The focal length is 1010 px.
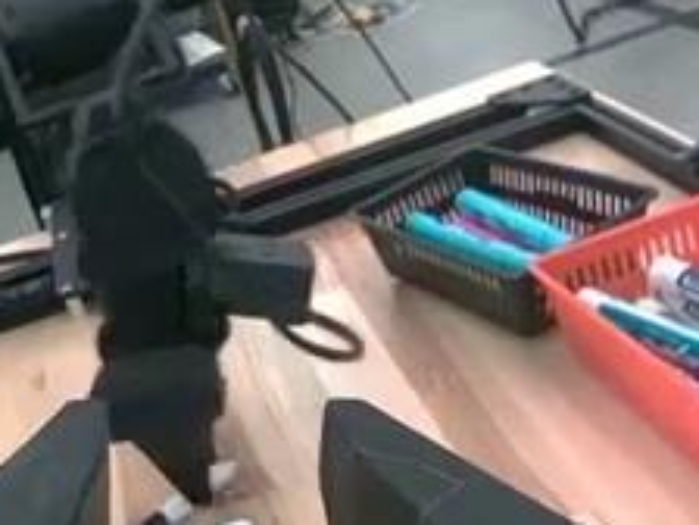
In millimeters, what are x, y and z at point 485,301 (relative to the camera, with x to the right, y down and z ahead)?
(76, 23, 632)

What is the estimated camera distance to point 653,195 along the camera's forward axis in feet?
2.05

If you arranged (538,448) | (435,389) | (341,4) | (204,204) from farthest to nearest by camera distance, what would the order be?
(341,4) > (435,389) > (538,448) > (204,204)

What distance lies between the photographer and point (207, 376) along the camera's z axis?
452 mm

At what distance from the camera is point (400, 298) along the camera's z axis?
683mm

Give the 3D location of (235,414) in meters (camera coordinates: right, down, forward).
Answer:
(-0.069, 0.090, 0.608)

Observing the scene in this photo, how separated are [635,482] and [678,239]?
0.16 meters

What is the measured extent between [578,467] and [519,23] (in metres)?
3.35

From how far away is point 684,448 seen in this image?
50.9 centimetres

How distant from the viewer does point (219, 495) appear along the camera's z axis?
548 millimetres

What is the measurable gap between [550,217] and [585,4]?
3.29 m

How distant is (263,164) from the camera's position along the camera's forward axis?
92.7cm

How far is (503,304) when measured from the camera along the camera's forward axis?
618 millimetres

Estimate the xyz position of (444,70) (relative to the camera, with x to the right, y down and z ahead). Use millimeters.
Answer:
(293, -630, 3481)

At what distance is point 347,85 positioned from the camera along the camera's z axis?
347.2 centimetres

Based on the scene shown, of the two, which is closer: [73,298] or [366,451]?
[366,451]

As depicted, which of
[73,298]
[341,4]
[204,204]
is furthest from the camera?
[341,4]

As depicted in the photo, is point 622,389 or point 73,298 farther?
point 73,298

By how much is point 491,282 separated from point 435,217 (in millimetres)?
114

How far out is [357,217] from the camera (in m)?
0.71

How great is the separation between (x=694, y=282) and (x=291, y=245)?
206 mm

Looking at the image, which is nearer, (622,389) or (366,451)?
(366,451)

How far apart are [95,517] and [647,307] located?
51.8 centimetres
